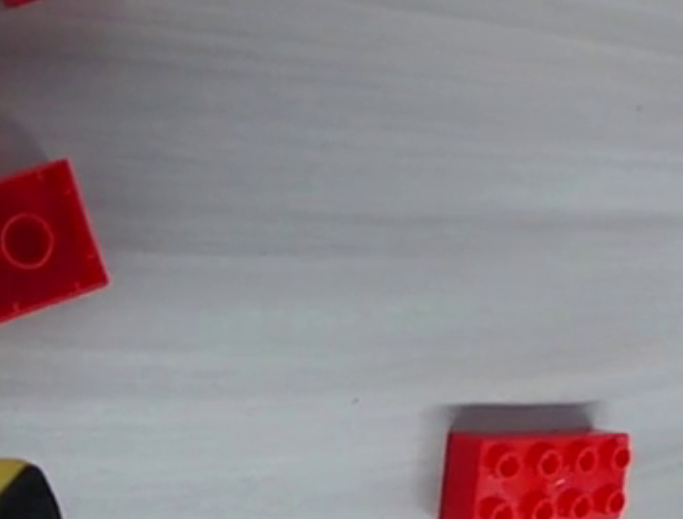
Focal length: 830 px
* **the spot at (20,121) range from camera (cm):** 20.1
* **the spot at (305,22) observed depth (cm):** 24.1
* **line length the spot at (166,59) to the spot at (305,22) (cm):** 4.6
